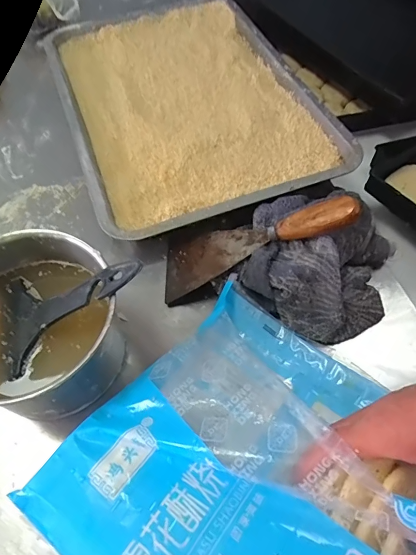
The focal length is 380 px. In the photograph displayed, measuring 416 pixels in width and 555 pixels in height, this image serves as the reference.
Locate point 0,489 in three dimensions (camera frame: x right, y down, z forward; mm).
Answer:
(-184, 188, 330)

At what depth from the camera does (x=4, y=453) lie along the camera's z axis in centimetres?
34.8

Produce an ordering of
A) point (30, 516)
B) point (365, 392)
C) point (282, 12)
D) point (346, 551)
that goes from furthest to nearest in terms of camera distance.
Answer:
point (282, 12) → point (365, 392) → point (30, 516) → point (346, 551)

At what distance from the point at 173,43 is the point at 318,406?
0.639 m

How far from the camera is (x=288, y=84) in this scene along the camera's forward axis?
59.1 centimetres

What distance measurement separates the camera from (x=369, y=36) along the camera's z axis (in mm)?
1028

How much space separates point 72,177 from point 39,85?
0.251 m

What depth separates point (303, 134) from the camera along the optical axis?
0.531 metres

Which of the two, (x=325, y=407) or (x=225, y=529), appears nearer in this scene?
(x=225, y=529)

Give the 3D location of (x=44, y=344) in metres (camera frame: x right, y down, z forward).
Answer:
(-0.143, 0.059, 0.332)

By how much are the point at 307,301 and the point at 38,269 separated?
26.8cm

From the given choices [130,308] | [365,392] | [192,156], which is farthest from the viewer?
[192,156]

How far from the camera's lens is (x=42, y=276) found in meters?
0.372

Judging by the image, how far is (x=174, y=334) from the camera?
16.21 inches

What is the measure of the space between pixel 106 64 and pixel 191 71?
14.8cm

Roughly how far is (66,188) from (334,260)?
0.368 metres

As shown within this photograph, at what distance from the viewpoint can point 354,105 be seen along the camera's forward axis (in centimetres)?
69.6

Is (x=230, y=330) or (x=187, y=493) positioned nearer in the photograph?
(x=187, y=493)

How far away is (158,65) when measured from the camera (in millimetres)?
650

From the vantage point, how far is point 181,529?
10.24 inches

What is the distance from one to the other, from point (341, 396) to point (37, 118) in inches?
23.70

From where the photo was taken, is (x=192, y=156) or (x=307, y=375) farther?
(x=192, y=156)

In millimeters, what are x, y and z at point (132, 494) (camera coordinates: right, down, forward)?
(-56, 160, 275)
